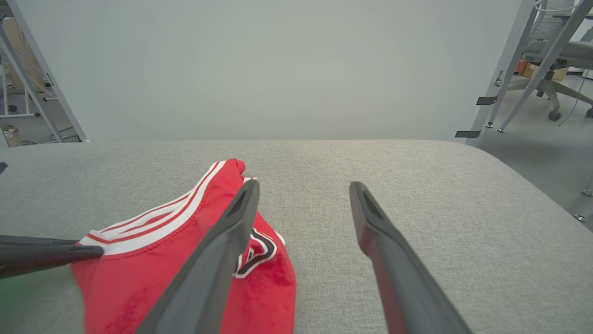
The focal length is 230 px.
How far is the point at (245,106) from me, looking through this camera, in inches? Digits only. -> 24.2
What distance is the point at (188,224) from the camera at, in inches? Digits only. -> 8.6
Please tell me the depth of the point at (55,83) as seen from the camera. Use inches. Digits only. -> 24.2
need distance the point at (245,106) to the point at (387,169)
Use inches. Digits only. -> 16.8
what is distance of the point at (129,92) to the camera
Use inches. Digits only. -> 24.2
Compared to the point at (503,243), how much farther from the lens is the point at (387,169), in inches? Digits only. -> 4.3
